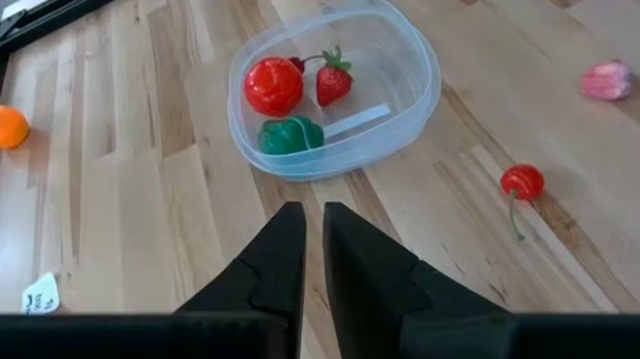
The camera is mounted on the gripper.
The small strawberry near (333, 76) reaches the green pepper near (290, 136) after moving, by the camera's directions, 2 inches left, 2 inches down and 2 inches back.
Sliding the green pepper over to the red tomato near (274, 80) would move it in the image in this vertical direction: up.
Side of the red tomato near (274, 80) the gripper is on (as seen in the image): right
